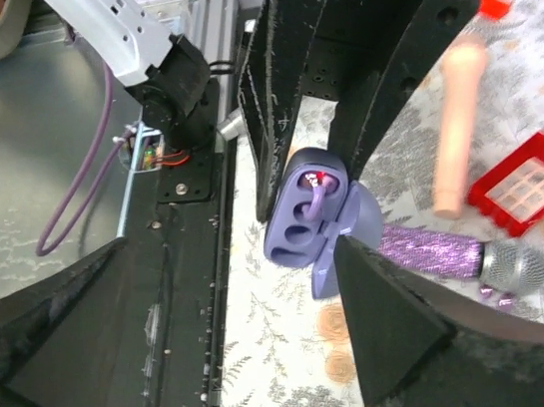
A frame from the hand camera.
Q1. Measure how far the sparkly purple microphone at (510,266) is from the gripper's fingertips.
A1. 32.9 cm

